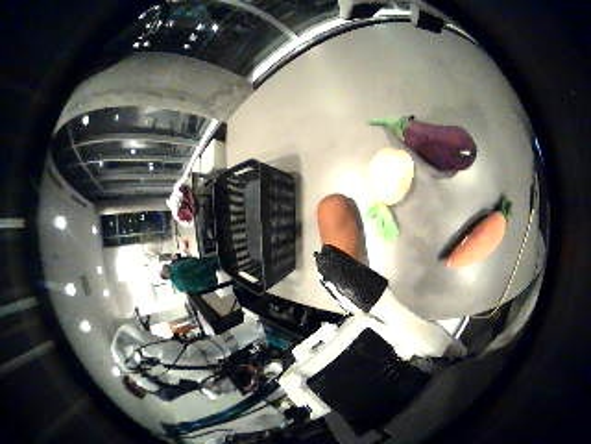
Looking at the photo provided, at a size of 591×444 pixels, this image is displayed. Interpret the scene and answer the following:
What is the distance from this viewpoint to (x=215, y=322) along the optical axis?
615 millimetres

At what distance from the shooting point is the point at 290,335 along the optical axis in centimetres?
40.3

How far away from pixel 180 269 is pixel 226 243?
1795 mm

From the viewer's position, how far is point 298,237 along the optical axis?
0.43m

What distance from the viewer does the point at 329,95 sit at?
31.3 cm

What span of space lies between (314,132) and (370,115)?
16.0 centimetres

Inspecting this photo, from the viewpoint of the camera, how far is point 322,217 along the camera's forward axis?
290 millimetres

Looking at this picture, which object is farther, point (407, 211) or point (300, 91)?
point (300, 91)

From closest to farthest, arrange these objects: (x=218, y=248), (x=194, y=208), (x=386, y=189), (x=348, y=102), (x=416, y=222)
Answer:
(x=386, y=189) < (x=416, y=222) < (x=348, y=102) < (x=218, y=248) < (x=194, y=208)

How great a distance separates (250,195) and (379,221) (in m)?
0.49

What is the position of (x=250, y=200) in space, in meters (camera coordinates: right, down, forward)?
(-0.178, -0.074, 0.568)

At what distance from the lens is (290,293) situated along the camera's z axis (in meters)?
0.46

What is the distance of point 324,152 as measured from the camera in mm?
350

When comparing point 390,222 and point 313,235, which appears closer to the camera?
point 390,222

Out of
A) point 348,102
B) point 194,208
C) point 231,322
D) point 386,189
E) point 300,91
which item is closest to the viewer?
point 386,189

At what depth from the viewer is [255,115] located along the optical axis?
0.53 m

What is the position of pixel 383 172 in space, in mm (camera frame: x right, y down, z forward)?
(149, -74, 197)

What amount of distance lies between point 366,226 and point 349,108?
0.31 m

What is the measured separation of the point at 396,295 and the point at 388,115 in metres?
0.42

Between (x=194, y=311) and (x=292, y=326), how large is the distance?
1.33 metres

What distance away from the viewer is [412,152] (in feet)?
0.71

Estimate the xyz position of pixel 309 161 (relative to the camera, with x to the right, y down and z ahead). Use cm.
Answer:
(4.8, -16.2, 38.1)

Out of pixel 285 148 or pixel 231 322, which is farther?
pixel 231 322
